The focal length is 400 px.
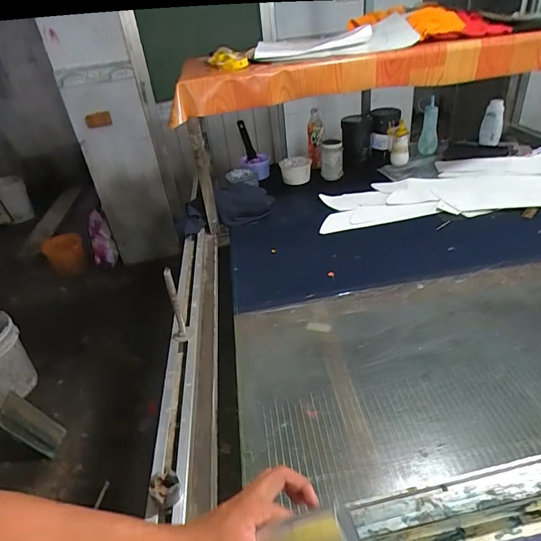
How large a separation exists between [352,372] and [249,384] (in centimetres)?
18.0

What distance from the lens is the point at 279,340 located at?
0.774 metres

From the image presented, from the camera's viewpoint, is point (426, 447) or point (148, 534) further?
point (426, 447)

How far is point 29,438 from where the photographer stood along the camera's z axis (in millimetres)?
1565

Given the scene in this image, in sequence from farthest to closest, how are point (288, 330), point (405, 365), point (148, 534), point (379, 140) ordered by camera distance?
point (379, 140)
point (288, 330)
point (405, 365)
point (148, 534)

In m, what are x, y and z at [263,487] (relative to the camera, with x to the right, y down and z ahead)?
(-0.008, 0.222, 0.406)

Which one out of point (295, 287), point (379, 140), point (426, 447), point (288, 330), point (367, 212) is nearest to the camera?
point (426, 447)

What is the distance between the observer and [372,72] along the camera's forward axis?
40.34 inches

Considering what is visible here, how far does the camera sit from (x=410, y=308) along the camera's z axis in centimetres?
81.3

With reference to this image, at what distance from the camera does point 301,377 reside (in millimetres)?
692

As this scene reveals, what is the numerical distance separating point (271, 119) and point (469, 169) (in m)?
1.224

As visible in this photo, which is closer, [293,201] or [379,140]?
[293,201]

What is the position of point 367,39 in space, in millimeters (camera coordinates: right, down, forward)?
(293, -699, 1202)

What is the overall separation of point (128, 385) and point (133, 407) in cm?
15.5

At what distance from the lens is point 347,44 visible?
46.88 inches

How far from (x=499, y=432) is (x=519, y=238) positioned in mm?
593

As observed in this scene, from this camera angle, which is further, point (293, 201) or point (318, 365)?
point (293, 201)

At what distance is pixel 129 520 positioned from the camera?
0.372m

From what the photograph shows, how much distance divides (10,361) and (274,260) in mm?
1562

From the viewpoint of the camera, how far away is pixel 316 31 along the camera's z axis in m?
2.310

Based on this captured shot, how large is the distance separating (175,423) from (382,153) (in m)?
1.278

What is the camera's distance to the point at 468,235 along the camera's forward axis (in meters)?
1.024

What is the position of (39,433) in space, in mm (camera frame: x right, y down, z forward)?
(-926, 654, 1595)
